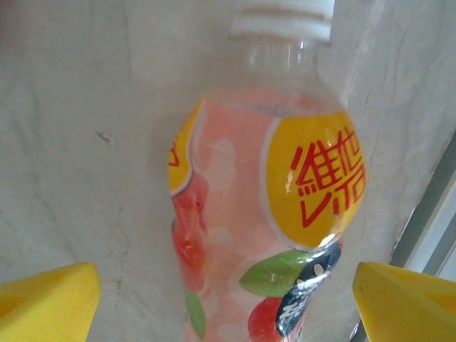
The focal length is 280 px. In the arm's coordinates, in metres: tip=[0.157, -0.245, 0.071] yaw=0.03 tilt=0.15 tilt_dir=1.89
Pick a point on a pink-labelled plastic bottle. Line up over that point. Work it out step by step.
Pink-labelled plastic bottle: pixel (242, 214)
Going straight down, the gripper lands at: (226, 277)
Gap right in the image: about 0.005 m
Gap up in the image: about 0.026 m
Image right, in the arm's axes = (cos(yaw), sin(yaw)) = (cos(0.03), sin(0.03)) = (1.000, 0.030)
Image up, in the arm's axes = (-sin(yaw), cos(yaw)) = (-0.030, 1.000)
Move = gap right * image right + gap up * image up = 0.005 * (1.000, 0.030) + 0.026 * (-0.030, 1.000) = (0.004, 0.026) m
New position = tip + move = (0.157, -0.245) + (0.004, 0.026) = (0.161, -0.219) m
Distance to move = sqrt(0.004^2 + 0.026^2) = 0.026 m
Lined up before the move (within 0.02 m)? 0.026 >= 0.02, so no
